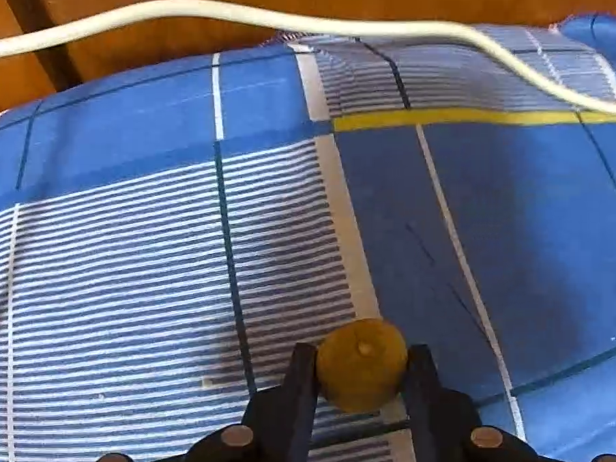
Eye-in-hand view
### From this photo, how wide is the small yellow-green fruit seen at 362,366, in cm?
Best guess: 2.5 cm.

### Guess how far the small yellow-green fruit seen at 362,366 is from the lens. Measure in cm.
It's roughly 10.8 cm from the lens.

